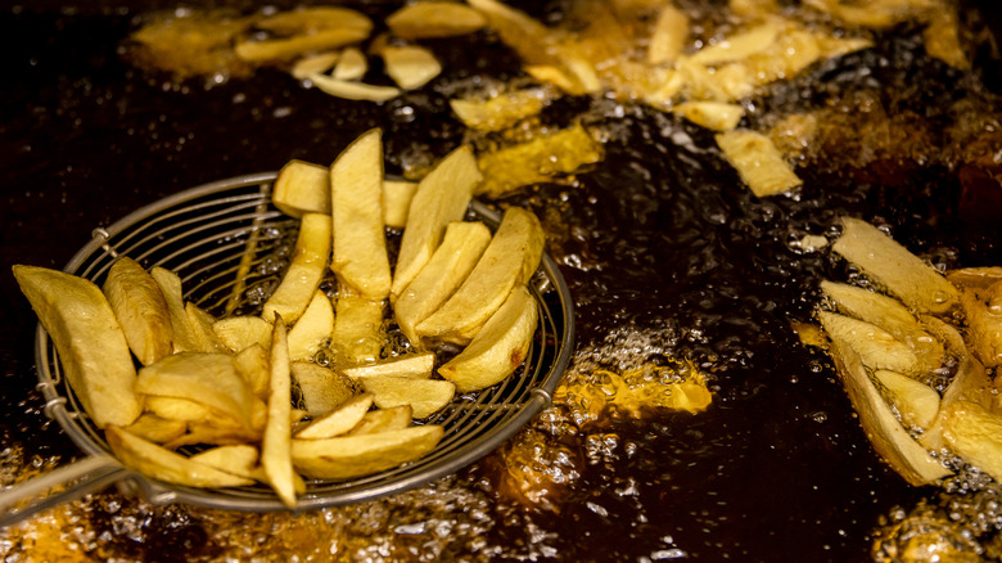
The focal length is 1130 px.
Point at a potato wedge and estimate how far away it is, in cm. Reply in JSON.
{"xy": [279, 420], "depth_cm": 40.6}
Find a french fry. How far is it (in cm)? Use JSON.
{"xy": [360, 217], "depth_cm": 50.1}
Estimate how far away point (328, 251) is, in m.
0.505
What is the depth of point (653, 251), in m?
0.552
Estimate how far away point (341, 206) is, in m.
0.501
